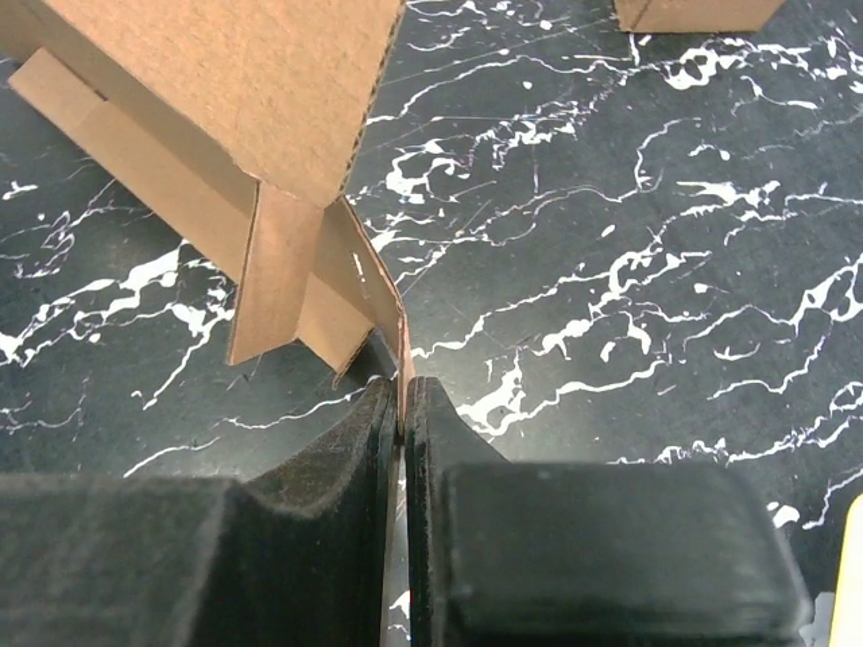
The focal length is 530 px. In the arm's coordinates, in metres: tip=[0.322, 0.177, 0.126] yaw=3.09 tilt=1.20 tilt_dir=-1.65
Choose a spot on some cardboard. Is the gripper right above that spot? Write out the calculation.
Cardboard: at (693, 19)
Where the gripper would land: (390, 436)
Offset right in the image ≈ 0.183 m
Offset up in the image ≈ 0.256 m
Image right, in the arm's axes = (cos(yaw), sin(yaw)) = (cos(3.09), sin(3.09)) = (-0.999, 0.052)
Image up, in the arm's axes = (-sin(yaw), cos(yaw)) = (-0.052, -0.999)
Move = offset right × image right + offset up × image up = 0.183 × (-0.999, 0.052) + 0.256 × (-0.052, -0.999) = (-0.196, -0.246) m
New position = tip + move = (0.322, 0.177) + (-0.196, -0.246) = (0.126, -0.069) m
Distance to move = √((-0.196)² + (-0.246)²) = 0.315 m
Lined up (within 0.02 m)? 0.315 ≥ 0.02, so no
